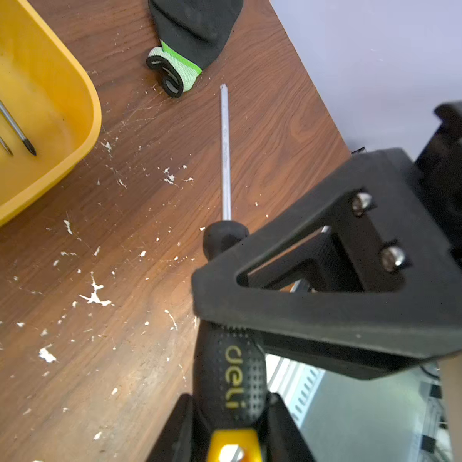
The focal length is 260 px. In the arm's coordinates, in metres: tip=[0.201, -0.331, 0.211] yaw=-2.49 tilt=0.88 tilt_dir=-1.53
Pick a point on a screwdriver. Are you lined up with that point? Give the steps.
Screwdriver: pixel (230, 360)
Spot straight below the gripper: (227, 396)
Gap right in the picture ≈ -0.009 m
Gap up in the picture ≈ 0.014 m
Picture right, in the arm's axes = (cos(yaw), sin(yaw)) = (cos(-2.49), sin(-2.49)) = (-0.795, -0.606)
Picture up, in the arm's axes = (-sin(yaw), cos(yaw)) = (0.606, -0.795)
Move = gap right * picture right + gap up * picture up = -0.009 * (-0.795, -0.606) + 0.014 * (0.606, -0.795) = (0.016, -0.006) m
Goal = tip + move = (0.201, -0.331) + (0.016, -0.006) = (0.217, -0.337) m
Distance to move = sqrt(0.016^2 + (-0.006)^2) = 0.017 m
Lined up (within 0.02 m)? 0.017 < 0.02, so yes
